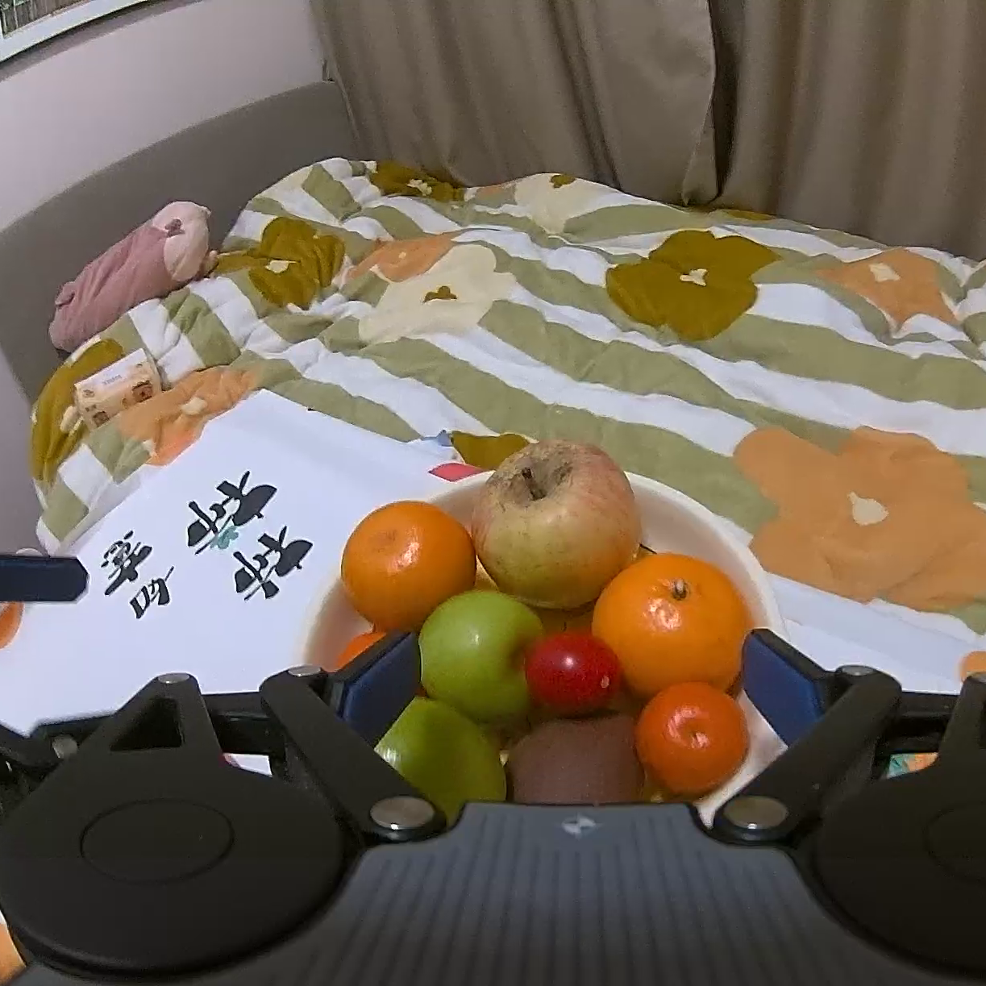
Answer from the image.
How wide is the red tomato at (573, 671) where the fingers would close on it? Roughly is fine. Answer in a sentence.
To fit around the red tomato at (573, 671), the fingers should spread 33 mm.
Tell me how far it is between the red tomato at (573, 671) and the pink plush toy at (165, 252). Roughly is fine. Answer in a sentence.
Measured in 3D, the distance from the red tomato at (573, 671) to the pink plush toy at (165, 252) is 1137 mm.
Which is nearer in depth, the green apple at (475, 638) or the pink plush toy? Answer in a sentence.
Of the green apple at (475, 638) and the pink plush toy, the camera is closer to the green apple.
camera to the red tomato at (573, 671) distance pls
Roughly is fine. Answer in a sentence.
The red tomato at (573, 671) is at a depth of 193 mm.
